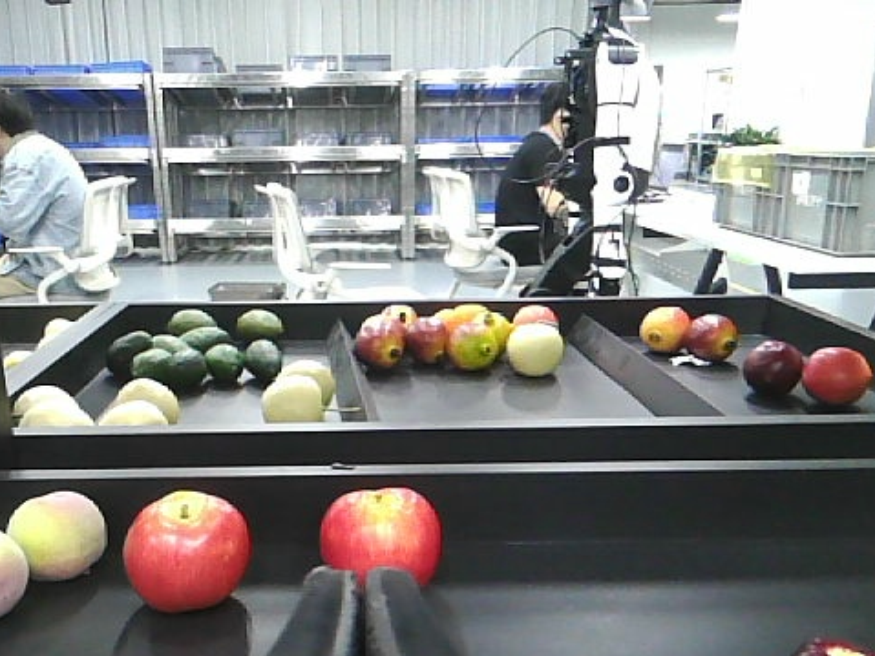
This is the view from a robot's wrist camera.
How far should the jaws open to grab the apple near (x=189, y=543)?
A. 97 mm
B. 63 mm
A
depth of the bright red fruit near (x=839, y=375)
A. 139 mm
B. 563 mm
C. 280 mm
D. 1134 mm
D
From this vantage point, how far off is the apple near (x=189, y=543)?
A. 683 mm
B. 1241 mm
A
